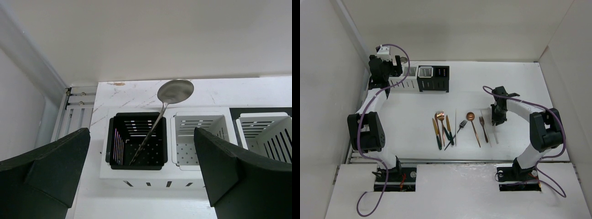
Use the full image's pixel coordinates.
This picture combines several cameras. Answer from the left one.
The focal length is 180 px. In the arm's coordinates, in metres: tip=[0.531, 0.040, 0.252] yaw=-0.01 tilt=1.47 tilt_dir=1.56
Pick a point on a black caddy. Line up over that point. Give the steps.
Black caddy: at (114, 146)
Spot straight below the gripper: (147, 166)
Gap right in the picture ≈ -0.050 m
Gap up in the picture ≈ 0.035 m
Picture right, in the arm's axes = (cos(yaw), sin(yaw)) = (cos(-0.01), sin(-0.01)) = (1.000, -0.010)
Picture up, in the arm's axes = (-sin(yaw), cos(yaw)) = (0.010, 1.000)
Move = gap right × picture right + gap up × picture up = -0.050 × (1.000, -0.010) + 0.035 × (0.010, 1.000) = (-0.050, 0.036) m
Target = tip + move = (0.531, 0.040) + (-0.050, 0.036) = (0.481, 0.076) m
Length of the move = √((-0.050)² + 0.036²) = 0.062 m
Lined up before moving (within 0.02 m)? 0.062 ≥ 0.02, so no
